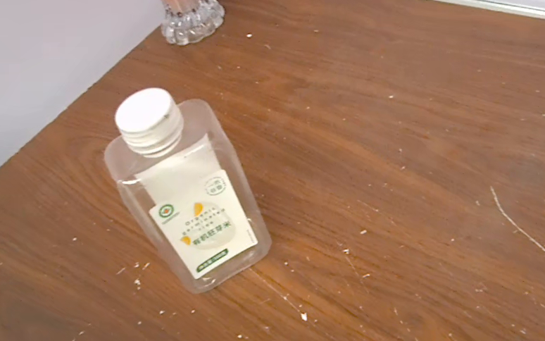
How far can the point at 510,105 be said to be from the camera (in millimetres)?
479

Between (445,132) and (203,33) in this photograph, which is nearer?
(445,132)

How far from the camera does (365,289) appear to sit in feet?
1.235

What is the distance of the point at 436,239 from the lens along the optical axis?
39.4 centimetres

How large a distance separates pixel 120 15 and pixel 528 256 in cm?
59.6

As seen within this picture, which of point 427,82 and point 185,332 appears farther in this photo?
point 427,82

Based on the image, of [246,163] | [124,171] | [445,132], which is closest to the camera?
[124,171]

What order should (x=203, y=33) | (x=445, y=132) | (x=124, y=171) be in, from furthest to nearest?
(x=203, y=33)
(x=445, y=132)
(x=124, y=171)

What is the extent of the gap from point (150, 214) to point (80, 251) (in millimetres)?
183

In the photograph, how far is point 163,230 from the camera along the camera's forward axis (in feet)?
1.146

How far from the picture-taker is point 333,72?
57.9cm

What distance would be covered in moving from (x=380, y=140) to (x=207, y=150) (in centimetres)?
22.1

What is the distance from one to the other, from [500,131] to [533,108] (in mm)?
43

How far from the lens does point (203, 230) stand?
36.4cm

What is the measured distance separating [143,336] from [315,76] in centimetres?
34.1

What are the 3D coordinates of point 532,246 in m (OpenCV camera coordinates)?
(0.211, 0.059, 0.369)

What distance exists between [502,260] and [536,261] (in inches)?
0.99

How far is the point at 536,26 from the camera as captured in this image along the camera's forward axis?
548 mm

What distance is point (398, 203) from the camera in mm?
428

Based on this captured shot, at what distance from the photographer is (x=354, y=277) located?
38.7 centimetres

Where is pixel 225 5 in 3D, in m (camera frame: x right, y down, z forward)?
(-0.066, -0.222, 0.743)

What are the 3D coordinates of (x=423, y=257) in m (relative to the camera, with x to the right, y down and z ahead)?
(0.127, 0.069, 0.385)
